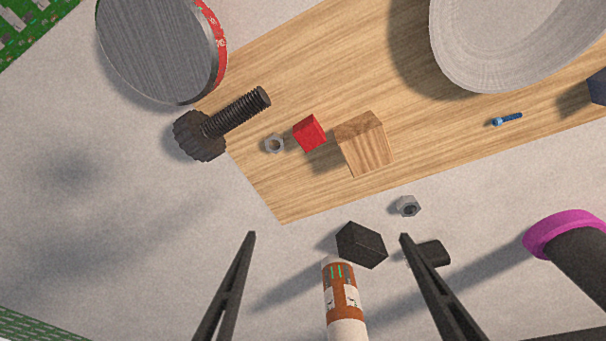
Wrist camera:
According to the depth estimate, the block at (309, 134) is 8 inches from the camera.
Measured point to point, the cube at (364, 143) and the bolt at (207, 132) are 6 inches apart.
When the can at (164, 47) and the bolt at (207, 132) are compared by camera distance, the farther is the bolt.
